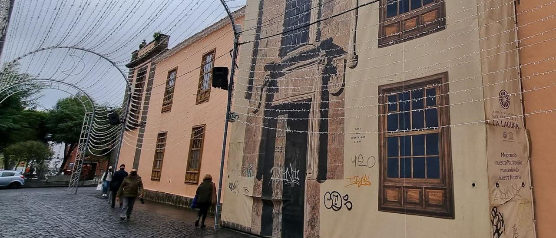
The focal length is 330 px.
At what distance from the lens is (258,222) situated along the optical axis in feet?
24.9

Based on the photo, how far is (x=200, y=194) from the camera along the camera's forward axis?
335 inches

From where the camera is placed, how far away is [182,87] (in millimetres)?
15023

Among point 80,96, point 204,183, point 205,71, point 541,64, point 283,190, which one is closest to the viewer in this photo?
point 541,64

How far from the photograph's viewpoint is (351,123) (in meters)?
6.26

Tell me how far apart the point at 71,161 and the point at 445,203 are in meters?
49.1

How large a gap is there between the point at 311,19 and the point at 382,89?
2923 millimetres

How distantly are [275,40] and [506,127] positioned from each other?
18.5 feet

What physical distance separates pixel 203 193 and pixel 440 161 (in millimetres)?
5792

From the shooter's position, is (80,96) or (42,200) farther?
(80,96)

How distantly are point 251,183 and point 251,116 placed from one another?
69.7 inches

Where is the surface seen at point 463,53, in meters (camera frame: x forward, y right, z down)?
(5.04, 2.86, -1.01)

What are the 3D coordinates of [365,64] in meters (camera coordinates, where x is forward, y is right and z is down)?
(6.25, 1.68, -1.03)

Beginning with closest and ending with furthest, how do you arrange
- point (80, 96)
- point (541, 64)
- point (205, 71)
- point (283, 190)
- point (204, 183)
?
point (541, 64), point (283, 190), point (204, 183), point (205, 71), point (80, 96)

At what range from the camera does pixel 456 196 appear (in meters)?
4.72

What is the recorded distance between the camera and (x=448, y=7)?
17.6 feet

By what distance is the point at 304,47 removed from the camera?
769 centimetres

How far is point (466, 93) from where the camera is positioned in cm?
491

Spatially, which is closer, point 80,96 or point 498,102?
point 498,102

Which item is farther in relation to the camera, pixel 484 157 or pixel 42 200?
pixel 42 200

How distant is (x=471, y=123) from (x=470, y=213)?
128 cm

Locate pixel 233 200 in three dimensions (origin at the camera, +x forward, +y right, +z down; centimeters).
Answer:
(851, -117, 212)

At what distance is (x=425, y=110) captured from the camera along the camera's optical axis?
17.5ft
